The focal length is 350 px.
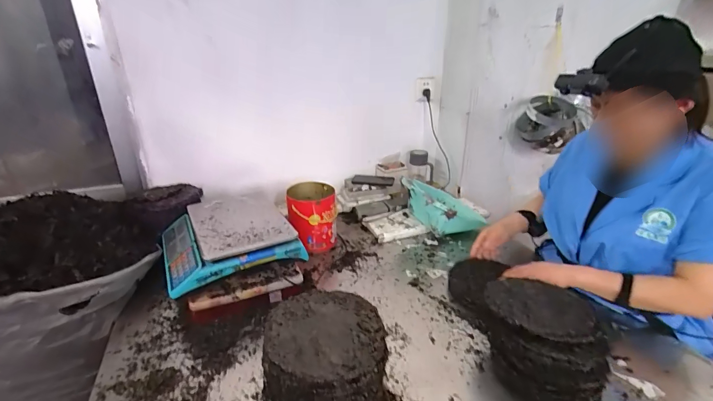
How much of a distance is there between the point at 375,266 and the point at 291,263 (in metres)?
0.257

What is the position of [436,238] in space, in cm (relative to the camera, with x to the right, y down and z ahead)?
(27.2, 12.8, 120.1)

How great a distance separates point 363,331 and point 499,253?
0.679 meters

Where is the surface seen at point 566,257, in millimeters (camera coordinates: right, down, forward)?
(562, 153, 943)

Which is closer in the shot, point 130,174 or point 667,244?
point 667,244

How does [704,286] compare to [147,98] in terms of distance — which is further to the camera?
[147,98]

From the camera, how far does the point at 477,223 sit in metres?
1.208

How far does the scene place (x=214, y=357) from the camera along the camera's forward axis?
0.749 metres

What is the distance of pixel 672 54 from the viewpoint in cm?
66.8

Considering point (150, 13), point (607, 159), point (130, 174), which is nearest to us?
point (607, 159)

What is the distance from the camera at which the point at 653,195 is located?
742mm

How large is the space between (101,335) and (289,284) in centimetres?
45.0

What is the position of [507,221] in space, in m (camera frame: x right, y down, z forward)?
(0.456, 0.064, 1.068)

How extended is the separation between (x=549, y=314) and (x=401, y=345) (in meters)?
0.308

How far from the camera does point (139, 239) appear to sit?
100.9 cm

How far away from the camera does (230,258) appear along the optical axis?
2.789 feet

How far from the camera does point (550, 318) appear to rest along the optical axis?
662 mm

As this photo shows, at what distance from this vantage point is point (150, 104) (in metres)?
1.232

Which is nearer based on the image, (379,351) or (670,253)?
(379,351)

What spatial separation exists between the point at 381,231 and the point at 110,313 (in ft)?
2.591

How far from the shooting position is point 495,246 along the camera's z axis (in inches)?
42.68

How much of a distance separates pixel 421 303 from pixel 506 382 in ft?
0.906

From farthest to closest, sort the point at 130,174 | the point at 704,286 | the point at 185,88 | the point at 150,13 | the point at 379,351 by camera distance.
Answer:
the point at 130,174 > the point at 185,88 > the point at 150,13 > the point at 704,286 > the point at 379,351
